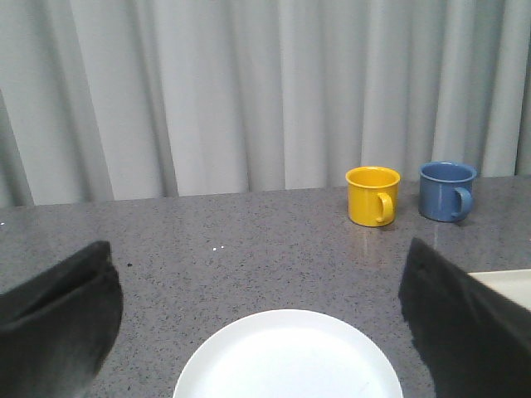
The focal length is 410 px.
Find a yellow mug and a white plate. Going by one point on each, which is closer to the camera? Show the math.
Yellow mug: pixel (373, 184), depth ≈ 62.7 cm
White plate: pixel (280, 352), depth ≈ 39.6 cm
Depths: 39.6 < 62.7
Closer: white plate
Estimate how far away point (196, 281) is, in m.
0.511
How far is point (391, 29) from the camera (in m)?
0.639
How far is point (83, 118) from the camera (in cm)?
70.7
